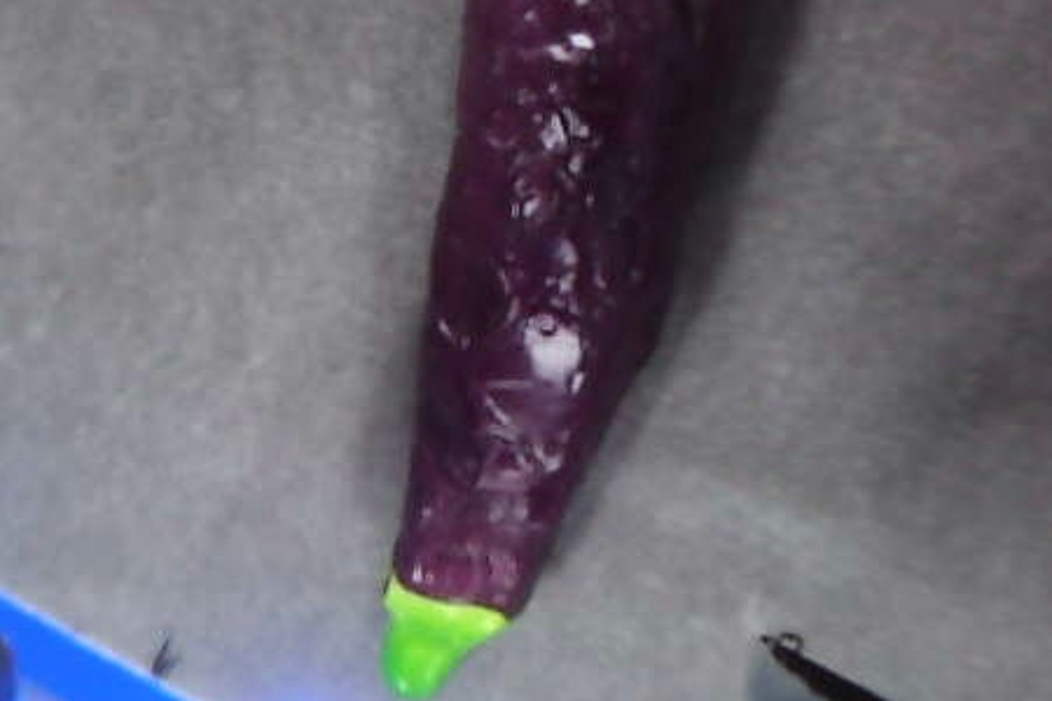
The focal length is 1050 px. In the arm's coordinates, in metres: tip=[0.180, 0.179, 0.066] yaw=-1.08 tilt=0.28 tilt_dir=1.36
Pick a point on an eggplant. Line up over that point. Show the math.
Eggplant: at (562, 253)
Going straight down, the gripper lands at: (440, 579)
Error right in the image: about 0.018 m
Error up in the image: about 0.052 m
Image right, in the arm's axes = (cos(yaw), sin(yaw)) = (cos(-1.08), sin(-1.08)) = (0.471, -0.882)
Image up, in the arm's axes = (-sin(yaw), cos(yaw)) = (0.882, 0.471)
Move = error right * image right + error up * image up = 0.018 * (0.471, -0.882) + 0.052 * (0.882, 0.471) = (0.054, 0.009) m
Target = tip + move = (0.180, 0.179) + (0.054, 0.009) = (0.234, 0.188) m
Length of the move = sqrt(0.054^2 + 0.009^2) = 0.055 m
Lined up before moving (within 0.02 m)? 0.055 >= 0.02, so no
